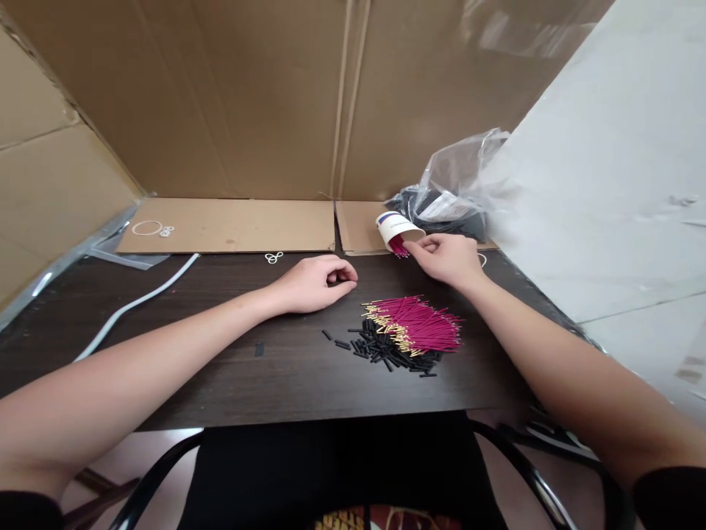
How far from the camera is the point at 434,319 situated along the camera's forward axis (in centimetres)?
34.4

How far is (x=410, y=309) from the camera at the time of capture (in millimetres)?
354

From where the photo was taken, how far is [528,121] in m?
0.404

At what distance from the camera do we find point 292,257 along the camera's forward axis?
1.356 ft

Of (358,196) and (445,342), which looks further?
(358,196)

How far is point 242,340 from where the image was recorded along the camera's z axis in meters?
0.295

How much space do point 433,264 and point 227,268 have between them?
33.4 cm

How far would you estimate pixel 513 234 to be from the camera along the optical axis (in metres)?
0.472

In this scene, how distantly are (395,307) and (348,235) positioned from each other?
8.41 inches

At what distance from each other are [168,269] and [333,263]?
0.880 ft

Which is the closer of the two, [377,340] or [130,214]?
[377,340]

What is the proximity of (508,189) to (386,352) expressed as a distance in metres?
0.439

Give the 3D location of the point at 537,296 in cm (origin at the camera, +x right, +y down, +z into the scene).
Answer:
(33.2, 7.5, 43.6)

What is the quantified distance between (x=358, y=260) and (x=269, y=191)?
0.274 metres

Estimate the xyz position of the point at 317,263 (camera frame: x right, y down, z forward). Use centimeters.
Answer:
(-4.9, -0.2, 31.6)

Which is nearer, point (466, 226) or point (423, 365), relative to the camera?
point (423, 365)

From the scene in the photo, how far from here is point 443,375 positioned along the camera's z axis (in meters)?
0.295

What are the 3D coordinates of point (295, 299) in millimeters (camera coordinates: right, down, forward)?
(-73, 57, 290)

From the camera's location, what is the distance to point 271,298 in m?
0.280

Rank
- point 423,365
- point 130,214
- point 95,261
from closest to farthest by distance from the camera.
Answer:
point 423,365, point 95,261, point 130,214

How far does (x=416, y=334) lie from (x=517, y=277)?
282mm

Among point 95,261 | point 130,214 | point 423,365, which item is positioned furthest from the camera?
point 130,214

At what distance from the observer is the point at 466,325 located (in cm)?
35.7
